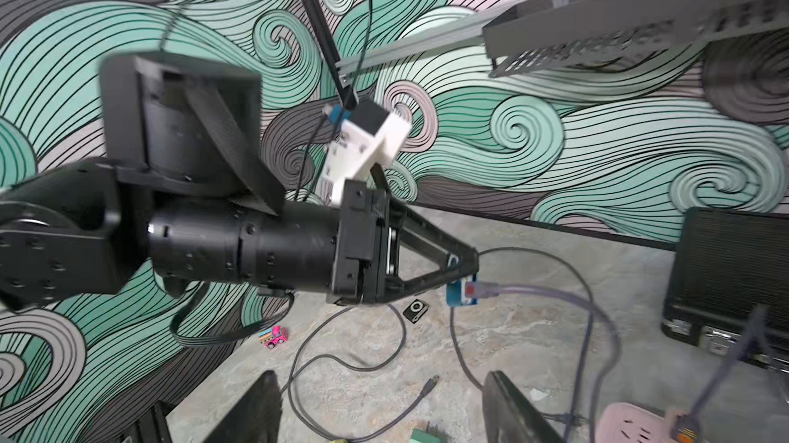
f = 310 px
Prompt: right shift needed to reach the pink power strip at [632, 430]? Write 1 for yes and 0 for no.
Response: 1

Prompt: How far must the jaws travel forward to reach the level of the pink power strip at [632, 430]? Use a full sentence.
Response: The forward distance from the fingertips along the gripper's pointing direction to the pink power strip at [632, 430] is 133 mm.

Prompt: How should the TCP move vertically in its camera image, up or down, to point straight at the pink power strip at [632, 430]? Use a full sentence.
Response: In the wrist camera image, pointing straight at the pink power strip at [632, 430] requires the gripper to move down.

